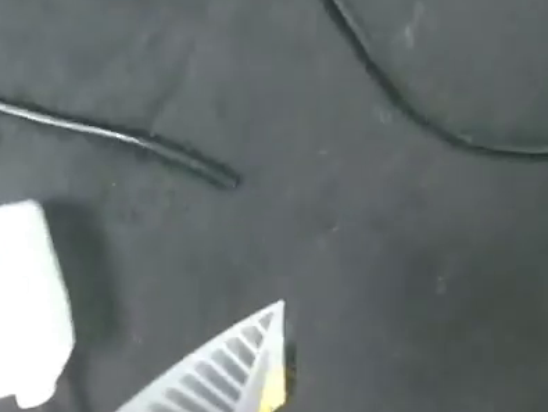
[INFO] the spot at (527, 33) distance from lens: 21.2 centimeters
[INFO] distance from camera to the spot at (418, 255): 21.6 centimeters
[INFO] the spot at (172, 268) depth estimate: 20.5 centimeters
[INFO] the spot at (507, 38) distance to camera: 21.2 centimeters
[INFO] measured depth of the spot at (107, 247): 20.2 centimeters
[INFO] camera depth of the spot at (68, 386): 20.6 centimeters
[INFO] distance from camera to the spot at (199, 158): 20.2 centimeters
